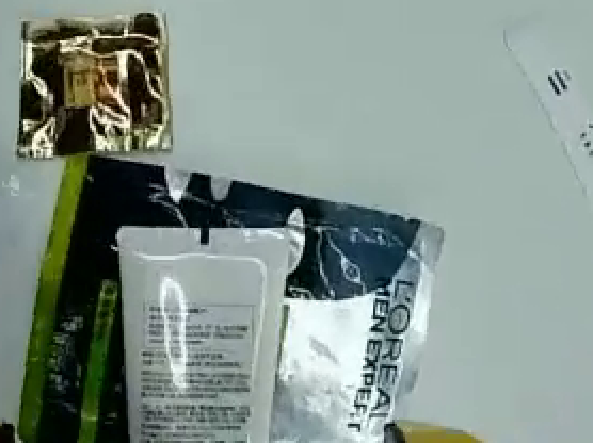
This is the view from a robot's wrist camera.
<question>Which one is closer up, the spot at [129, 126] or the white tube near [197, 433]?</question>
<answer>white tube near [197, 433]</answer>
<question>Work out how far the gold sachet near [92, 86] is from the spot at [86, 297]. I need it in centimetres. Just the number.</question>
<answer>8.7</answer>
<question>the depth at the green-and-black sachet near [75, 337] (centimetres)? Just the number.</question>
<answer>15.0</answer>
